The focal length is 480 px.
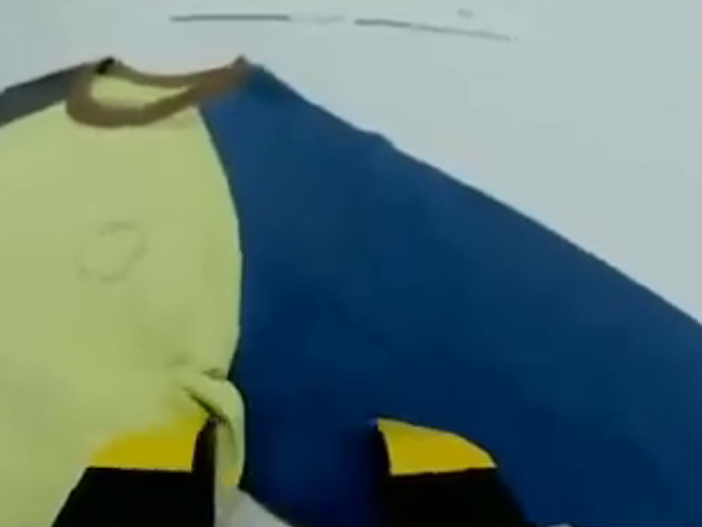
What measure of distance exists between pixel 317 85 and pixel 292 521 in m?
0.22

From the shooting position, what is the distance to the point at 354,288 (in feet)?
0.53

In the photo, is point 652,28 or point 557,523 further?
point 652,28

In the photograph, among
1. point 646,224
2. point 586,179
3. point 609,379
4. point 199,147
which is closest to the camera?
point 609,379

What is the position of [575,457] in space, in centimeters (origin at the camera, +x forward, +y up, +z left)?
(11.8, -5.5, -6.4)

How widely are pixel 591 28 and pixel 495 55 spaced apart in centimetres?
11.1

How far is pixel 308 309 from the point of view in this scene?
0.510 feet

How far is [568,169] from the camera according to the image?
200mm

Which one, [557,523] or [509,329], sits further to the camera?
[509,329]

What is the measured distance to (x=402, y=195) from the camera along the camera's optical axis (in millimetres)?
191

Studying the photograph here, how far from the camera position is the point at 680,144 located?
0.21m

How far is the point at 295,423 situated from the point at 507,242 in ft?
0.32

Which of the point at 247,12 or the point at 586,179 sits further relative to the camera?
the point at 247,12

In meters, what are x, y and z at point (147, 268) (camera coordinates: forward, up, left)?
(0.170, -0.003, 0.076)

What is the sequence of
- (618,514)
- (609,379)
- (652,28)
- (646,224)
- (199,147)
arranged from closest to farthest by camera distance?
1. (618,514)
2. (609,379)
3. (646,224)
4. (199,147)
5. (652,28)

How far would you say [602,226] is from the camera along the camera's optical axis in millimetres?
176

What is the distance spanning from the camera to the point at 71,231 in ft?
0.61

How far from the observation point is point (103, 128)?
0.795 ft

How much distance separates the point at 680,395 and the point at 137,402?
0.17m

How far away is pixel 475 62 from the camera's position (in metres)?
0.27

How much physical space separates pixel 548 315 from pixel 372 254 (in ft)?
0.21

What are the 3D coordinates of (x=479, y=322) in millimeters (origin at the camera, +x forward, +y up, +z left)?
(149, -19, -41)

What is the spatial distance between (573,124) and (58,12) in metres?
0.59
